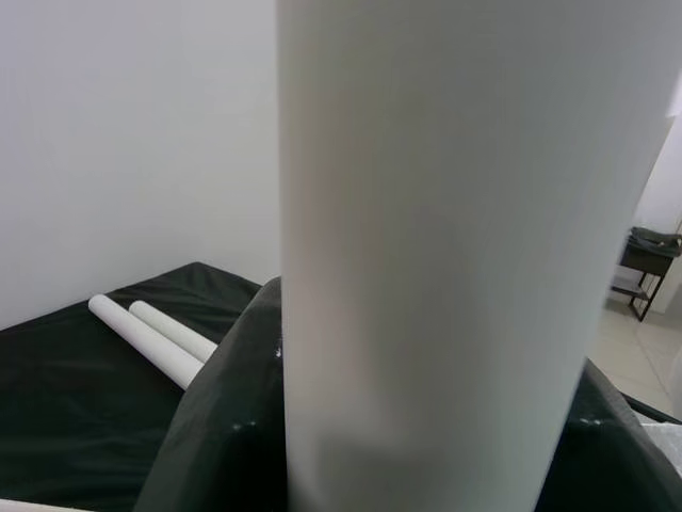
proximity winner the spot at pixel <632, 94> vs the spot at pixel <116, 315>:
The spot at pixel <632, 94>.
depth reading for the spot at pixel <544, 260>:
2 inches.
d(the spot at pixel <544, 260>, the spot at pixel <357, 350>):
1 inch.
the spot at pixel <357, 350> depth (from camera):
2 inches.
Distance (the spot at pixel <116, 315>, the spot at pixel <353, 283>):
23 inches.
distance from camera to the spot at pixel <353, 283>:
2 inches.
